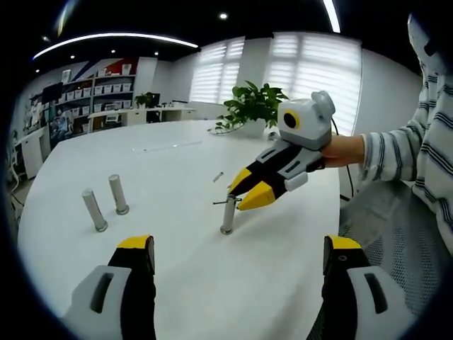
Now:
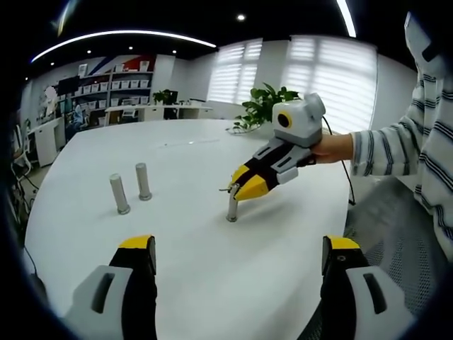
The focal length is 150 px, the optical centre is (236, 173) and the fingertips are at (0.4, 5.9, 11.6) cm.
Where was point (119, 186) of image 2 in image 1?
[92, 201]
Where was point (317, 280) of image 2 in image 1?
[318, 283]
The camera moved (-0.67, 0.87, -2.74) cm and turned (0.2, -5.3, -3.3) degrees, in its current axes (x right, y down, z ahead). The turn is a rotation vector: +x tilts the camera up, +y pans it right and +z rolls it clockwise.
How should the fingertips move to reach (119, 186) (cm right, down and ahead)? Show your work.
Same point in image 1: (92, 201)
Lens distortion: too large to triangulate
Depth: about 17.2 cm
Right of the camera: about -17.5 cm
Down from the camera: about 2.0 cm
Offset = (right, down, depth) - fingertips = (-17.5, 2.0, 17.2) - (0.4, 5.9, 11.6) = (-17.9, -3.9, 5.6) cm
Between the fingers? no
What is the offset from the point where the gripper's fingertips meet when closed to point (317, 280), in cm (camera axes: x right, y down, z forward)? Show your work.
Same point in image 1: (318, 283)
Lens distortion: too large to triangulate
Depth: about 14.5 cm
Right of the camera: about 11.2 cm
Down from the camera: about 14.9 cm
Offset = (right, down, depth) - fingertips = (11.2, 14.9, 14.5) - (0.4, 5.9, 11.6) = (10.8, 9.0, 2.9) cm
Between the fingers? no
